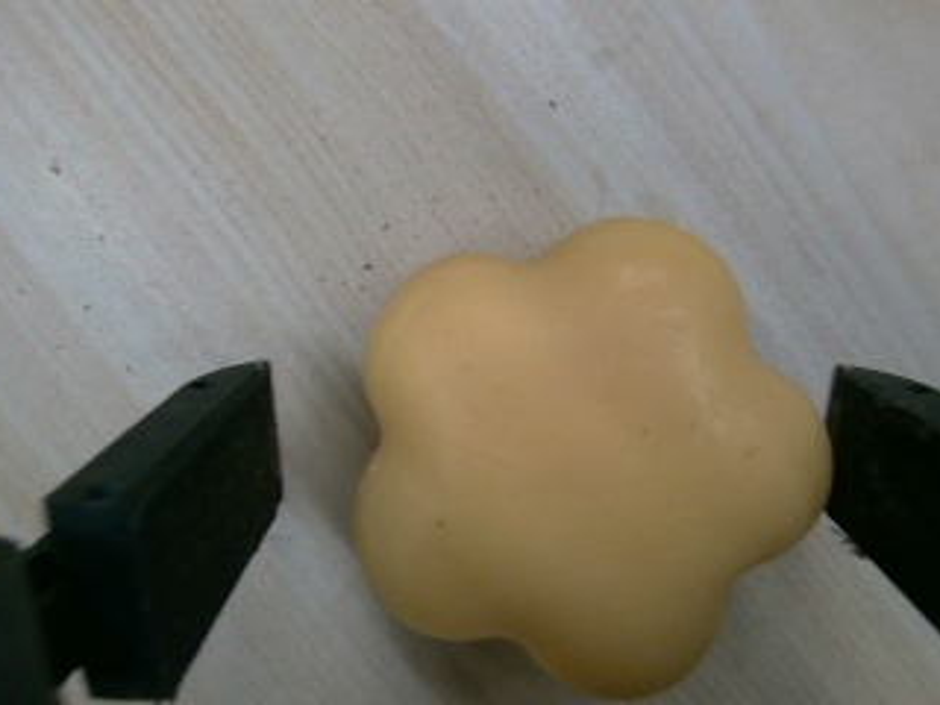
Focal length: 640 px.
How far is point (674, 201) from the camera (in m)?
0.113
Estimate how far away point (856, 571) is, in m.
0.116
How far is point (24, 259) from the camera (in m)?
0.110
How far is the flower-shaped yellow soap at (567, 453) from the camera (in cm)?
8.1
